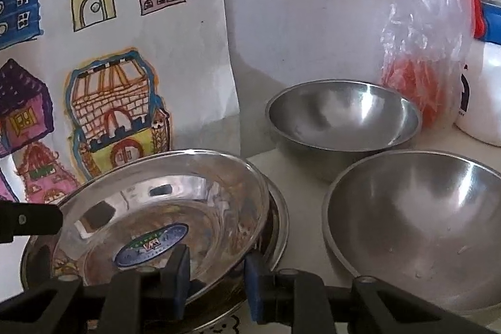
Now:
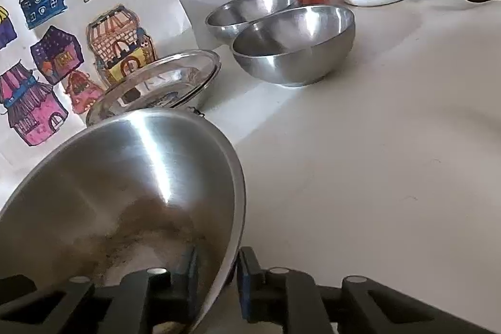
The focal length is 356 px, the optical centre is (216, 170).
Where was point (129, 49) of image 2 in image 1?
[130, 127]
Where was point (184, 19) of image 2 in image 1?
[230, 97]
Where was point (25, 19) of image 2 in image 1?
out of view
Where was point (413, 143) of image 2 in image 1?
out of view
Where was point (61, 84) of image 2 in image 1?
[11, 159]
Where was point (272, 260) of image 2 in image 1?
out of view
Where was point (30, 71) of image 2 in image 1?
out of view
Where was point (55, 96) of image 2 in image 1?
[2, 173]
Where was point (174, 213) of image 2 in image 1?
out of view
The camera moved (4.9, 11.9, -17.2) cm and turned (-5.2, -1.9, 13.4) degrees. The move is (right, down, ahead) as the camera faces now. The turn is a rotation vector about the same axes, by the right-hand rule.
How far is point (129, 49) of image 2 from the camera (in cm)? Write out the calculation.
Match in image 1: (130, 127)
Lens distortion: too large to triangulate
Depth by eye ≈ 45.1 cm
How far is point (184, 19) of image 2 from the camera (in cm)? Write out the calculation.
Match in image 1: (230, 97)
Lens distortion: too large to triangulate
Depth by eye ≈ 46.0 cm
